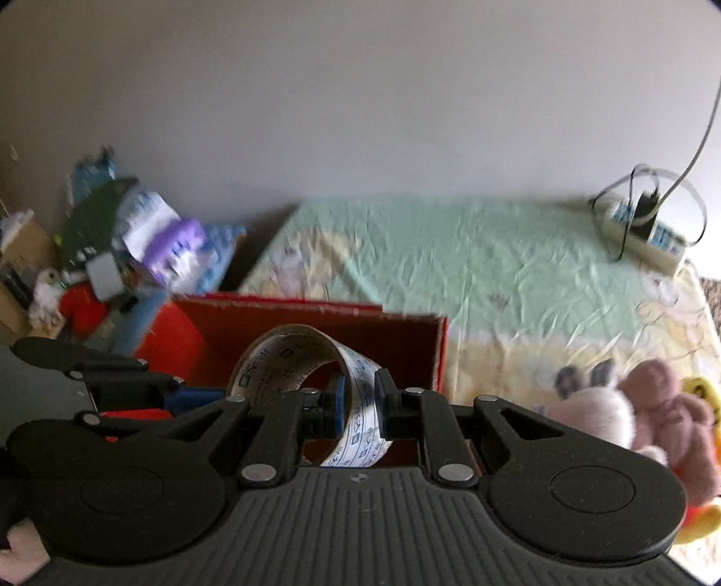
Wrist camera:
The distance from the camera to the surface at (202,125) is 602 mm.
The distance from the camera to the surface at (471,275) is 451 mm.
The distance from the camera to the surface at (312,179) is 643 mm.
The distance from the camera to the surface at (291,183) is 661 mm.
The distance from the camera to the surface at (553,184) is 502 mm.
